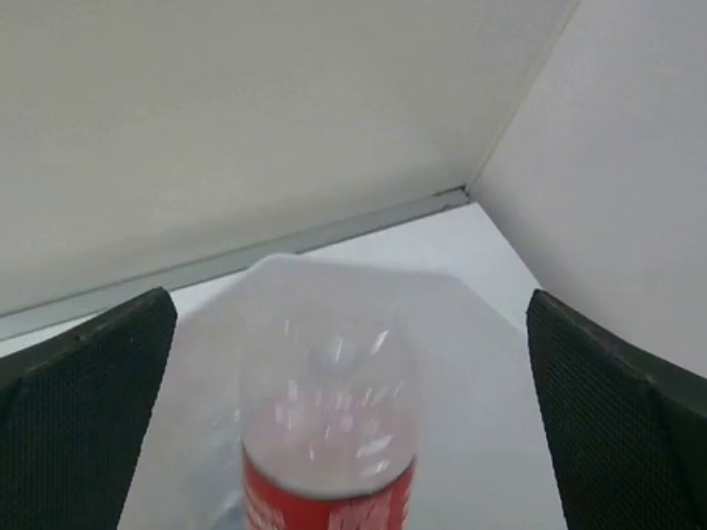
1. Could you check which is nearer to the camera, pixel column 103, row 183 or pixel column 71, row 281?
Pixel column 103, row 183.
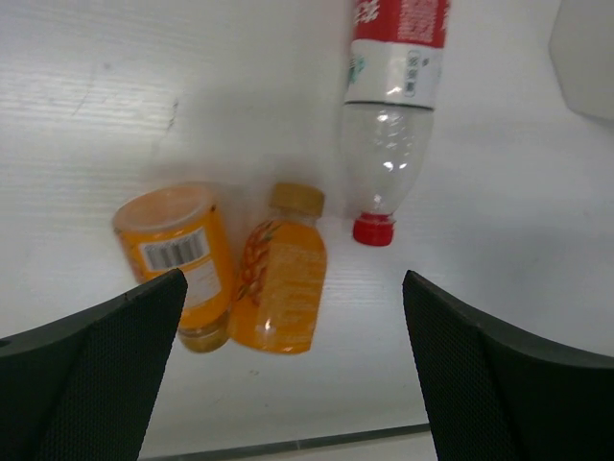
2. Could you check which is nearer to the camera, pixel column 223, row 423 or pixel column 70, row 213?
Pixel column 70, row 213.
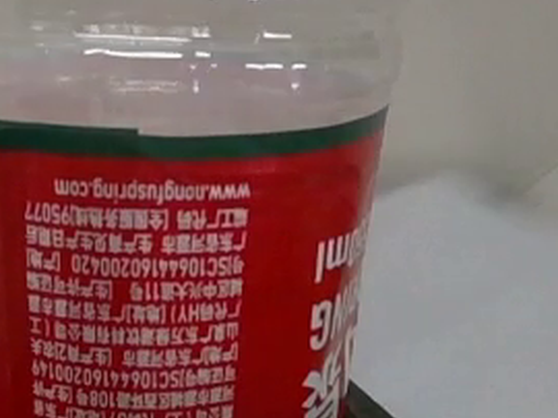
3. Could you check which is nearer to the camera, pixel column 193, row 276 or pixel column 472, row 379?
Pixel column 193, row 276.
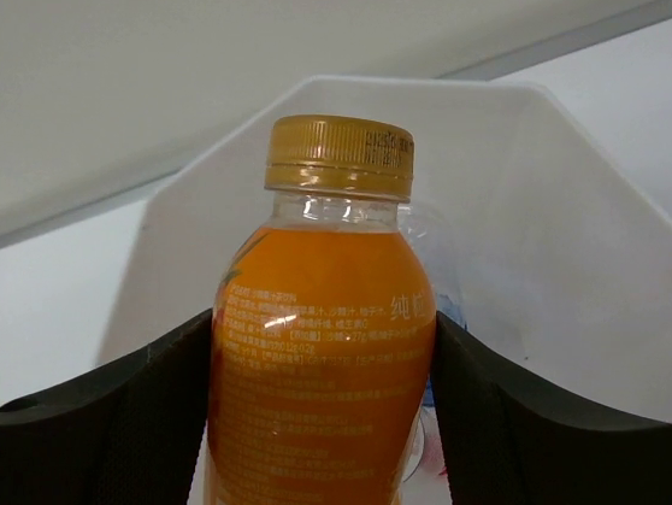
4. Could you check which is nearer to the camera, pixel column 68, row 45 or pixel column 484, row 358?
Pixel column 484, row 358.
